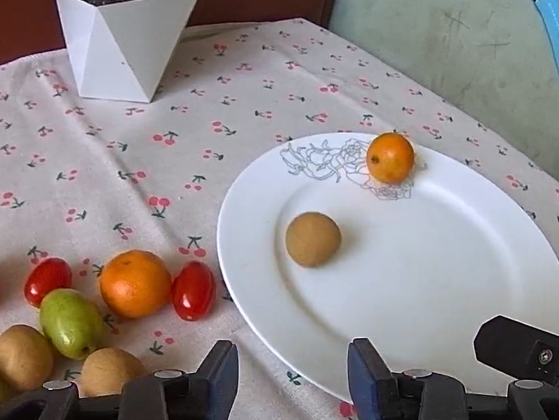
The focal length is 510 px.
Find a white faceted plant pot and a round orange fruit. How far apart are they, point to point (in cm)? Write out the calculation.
White faceted plant pot: pixel (122, 46), depth ≈ 31.3 cm
Round orange fruit: pixel (133, 283), depth ≈ 21.7 cm
Offset across the image ≈ 15.4 cm
Depth offset = 31.3 - 21.7 = 9.6 cm
Total distance = sqrt(offset across the image^2 + depth offset^2) = sqrt(15.4^2 + 9.6^2) = 18.1 cm
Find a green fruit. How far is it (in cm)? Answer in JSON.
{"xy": [73, 323], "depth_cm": 19.3}
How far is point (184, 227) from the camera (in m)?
0.278
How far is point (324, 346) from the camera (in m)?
0.226
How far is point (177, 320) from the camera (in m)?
0.234
